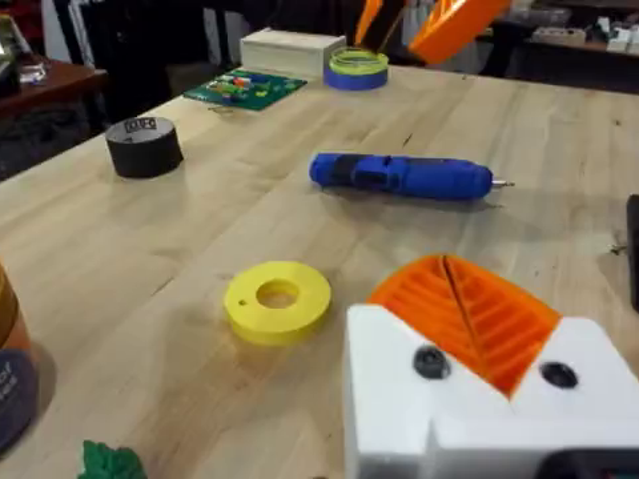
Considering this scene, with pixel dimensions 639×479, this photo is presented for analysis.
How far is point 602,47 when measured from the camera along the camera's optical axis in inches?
65.41

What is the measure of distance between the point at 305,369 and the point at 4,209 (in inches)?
16.68

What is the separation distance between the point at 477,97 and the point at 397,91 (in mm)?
137

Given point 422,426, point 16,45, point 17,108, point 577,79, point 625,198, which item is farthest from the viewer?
point 577,79

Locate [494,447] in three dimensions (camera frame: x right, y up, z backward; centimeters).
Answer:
(2.8, -3.4, -7.8)

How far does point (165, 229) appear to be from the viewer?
20.47 inches

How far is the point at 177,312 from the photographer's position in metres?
0.416

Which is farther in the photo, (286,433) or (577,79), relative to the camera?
(577,79)

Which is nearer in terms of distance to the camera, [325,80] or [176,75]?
[325,80]

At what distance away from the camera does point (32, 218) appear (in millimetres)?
543

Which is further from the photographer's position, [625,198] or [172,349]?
[625,198]

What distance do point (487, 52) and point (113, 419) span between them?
185.8 cm

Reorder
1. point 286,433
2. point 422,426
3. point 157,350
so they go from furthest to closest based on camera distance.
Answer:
point 157,350, point 286,433, point 422,426

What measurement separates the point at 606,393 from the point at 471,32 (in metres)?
0.205

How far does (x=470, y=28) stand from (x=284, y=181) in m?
0.376

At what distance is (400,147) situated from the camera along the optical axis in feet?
2.216

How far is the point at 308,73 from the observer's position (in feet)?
3.103

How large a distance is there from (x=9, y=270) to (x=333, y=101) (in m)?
0.553

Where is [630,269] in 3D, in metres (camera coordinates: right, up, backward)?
(0.290, -0.028, -0.448)

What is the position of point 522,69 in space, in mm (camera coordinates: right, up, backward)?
(775, 647, -1848)

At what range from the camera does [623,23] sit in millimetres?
1722

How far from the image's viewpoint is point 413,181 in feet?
1.773

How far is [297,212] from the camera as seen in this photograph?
0.544 meters
